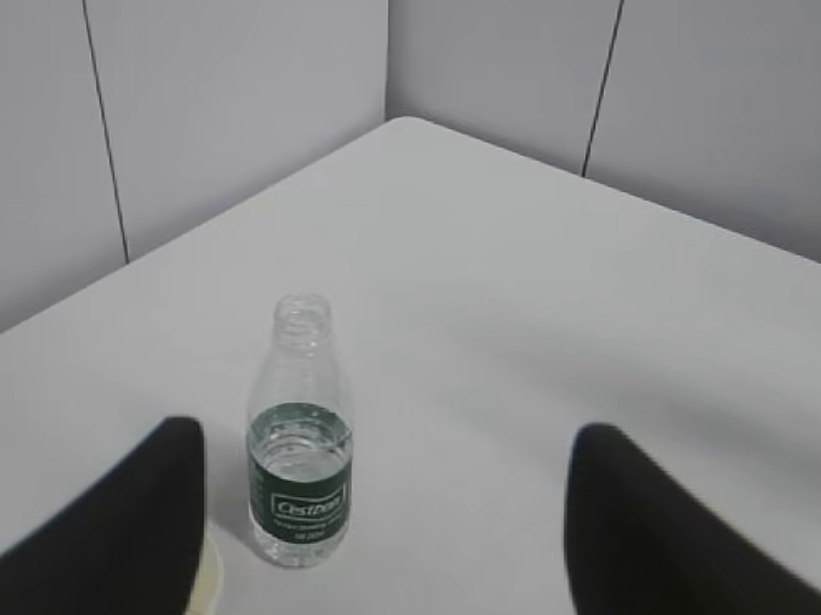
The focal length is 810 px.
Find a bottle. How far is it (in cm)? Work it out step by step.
Position in the image: (301, 436)
Opposite edges: (247, 430), (350, 430)
Size in pixels = 350 - 247 = 103 px
Real size: about 5.7 cm
Depth = focal length * real size / size in pixels = 810 * 5.7 / 103 = 44.8 cm
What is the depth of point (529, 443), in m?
0.577
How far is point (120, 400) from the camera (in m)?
0.594
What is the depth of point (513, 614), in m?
0.467
